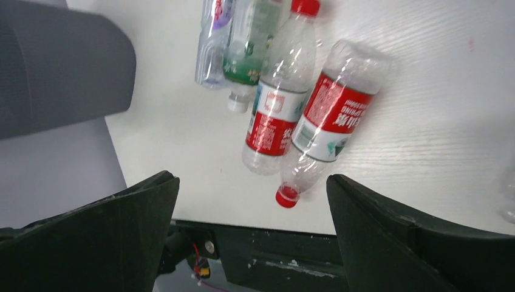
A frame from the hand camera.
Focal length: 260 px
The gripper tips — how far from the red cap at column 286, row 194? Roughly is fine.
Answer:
22 cm
